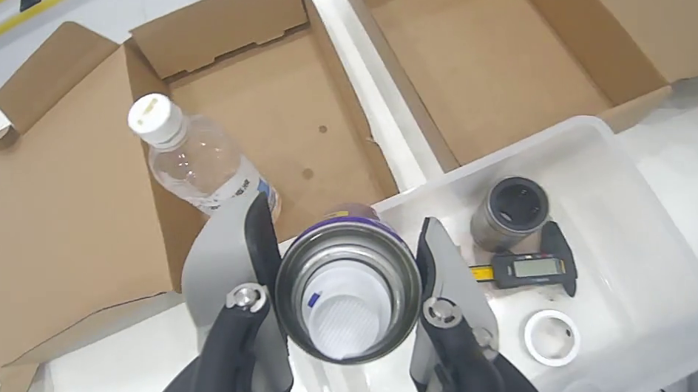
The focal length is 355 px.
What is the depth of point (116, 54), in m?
0.400
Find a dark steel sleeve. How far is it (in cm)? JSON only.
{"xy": [508, 213], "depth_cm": 30.8}
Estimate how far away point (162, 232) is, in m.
0.323
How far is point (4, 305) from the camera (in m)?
0.387
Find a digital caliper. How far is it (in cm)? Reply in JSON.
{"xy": [531, 269], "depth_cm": 32.4}
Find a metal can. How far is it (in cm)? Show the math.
Pixel: (346, 291)
Endpoints: (335, 363), (362, 218)
Size in the image = sqrt((362 - 335)^2 + (363 - 218)^2) = 147 px
True size: about 4.4 cm
Distance from the camera = focal length * true size / size in the image = 355 * 4.4 / 147 = 10.6 cm
